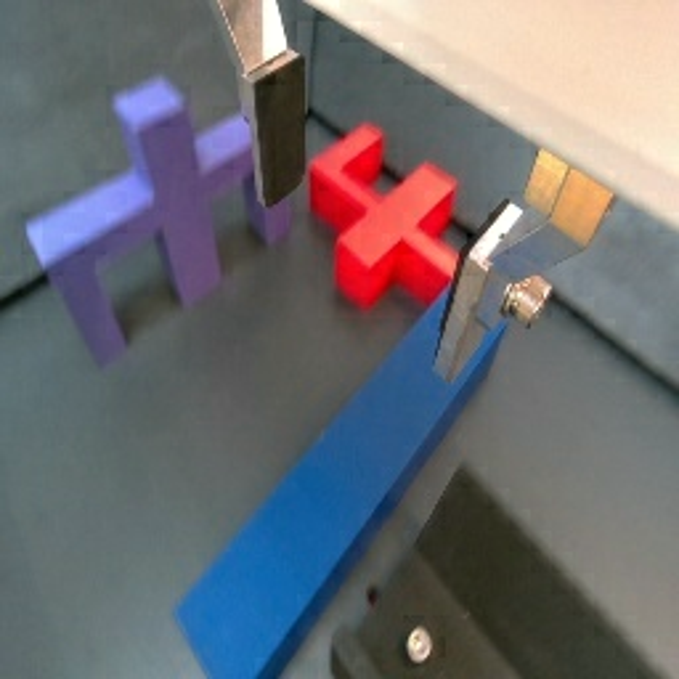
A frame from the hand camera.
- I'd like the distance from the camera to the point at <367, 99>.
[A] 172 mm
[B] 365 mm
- [B] 365 mm
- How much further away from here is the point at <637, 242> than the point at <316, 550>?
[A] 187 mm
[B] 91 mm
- [B] 91 mm
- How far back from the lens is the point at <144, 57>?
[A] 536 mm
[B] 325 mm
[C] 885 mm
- [B] 325 mm
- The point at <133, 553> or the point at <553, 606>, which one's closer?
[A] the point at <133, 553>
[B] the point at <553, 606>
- [B] the point at <553, 606>
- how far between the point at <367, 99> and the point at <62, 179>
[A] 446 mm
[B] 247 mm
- [B] 247 mm
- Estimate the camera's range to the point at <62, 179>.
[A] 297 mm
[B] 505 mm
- [A] 297 mm
